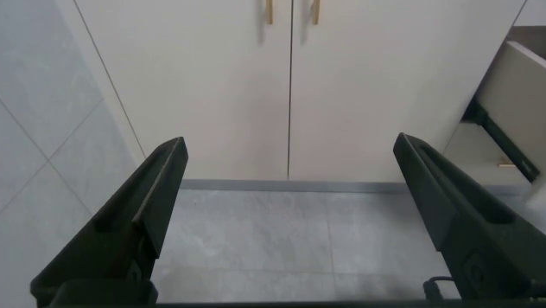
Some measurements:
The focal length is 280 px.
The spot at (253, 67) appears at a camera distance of 587 millimetres.
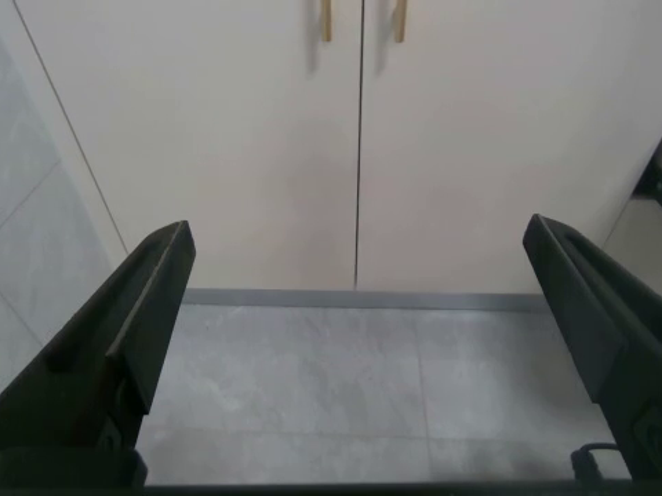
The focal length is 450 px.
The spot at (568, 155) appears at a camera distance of 616 millimetres.
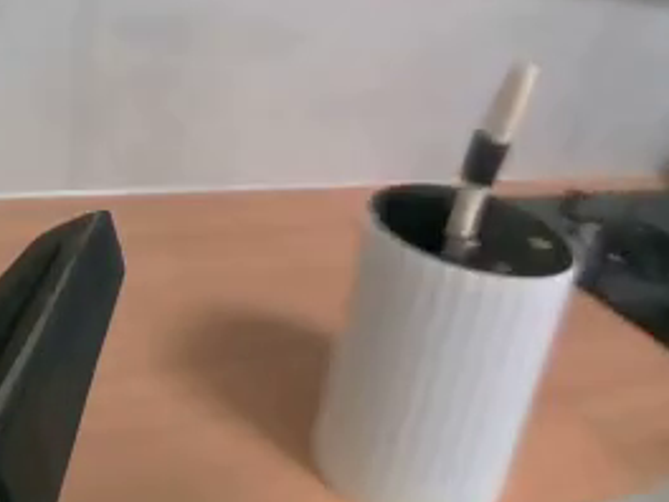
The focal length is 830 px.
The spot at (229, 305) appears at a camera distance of 770 millimetres.
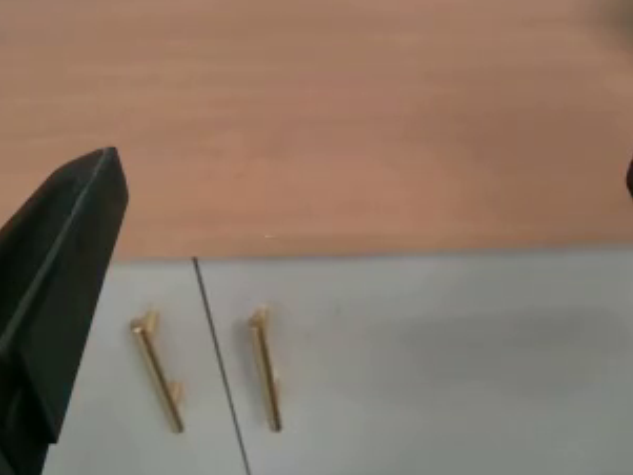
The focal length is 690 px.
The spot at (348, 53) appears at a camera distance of 543 millimetres.
